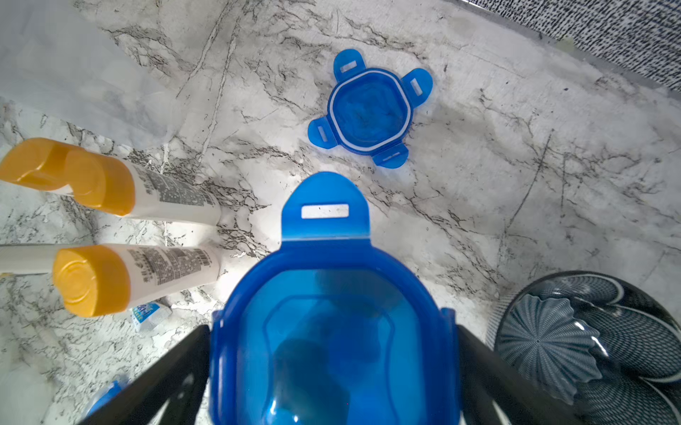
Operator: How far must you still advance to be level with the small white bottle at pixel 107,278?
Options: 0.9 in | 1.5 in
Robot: 1.5 in
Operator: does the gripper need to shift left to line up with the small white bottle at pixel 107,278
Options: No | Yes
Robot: Yes
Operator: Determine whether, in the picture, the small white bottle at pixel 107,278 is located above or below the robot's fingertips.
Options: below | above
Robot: above
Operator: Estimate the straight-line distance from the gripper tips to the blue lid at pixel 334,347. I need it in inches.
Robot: 0.5 in
